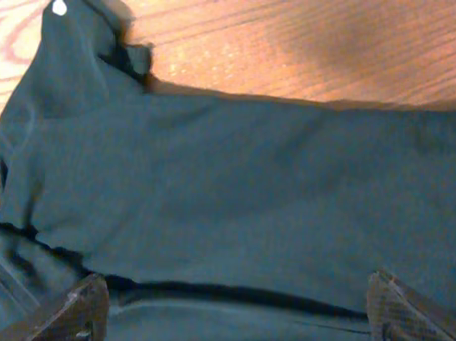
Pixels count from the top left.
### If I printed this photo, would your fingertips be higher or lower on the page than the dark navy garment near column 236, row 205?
lower

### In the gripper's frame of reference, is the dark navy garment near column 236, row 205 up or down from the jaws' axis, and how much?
down 6.9cm

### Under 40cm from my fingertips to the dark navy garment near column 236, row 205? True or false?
true

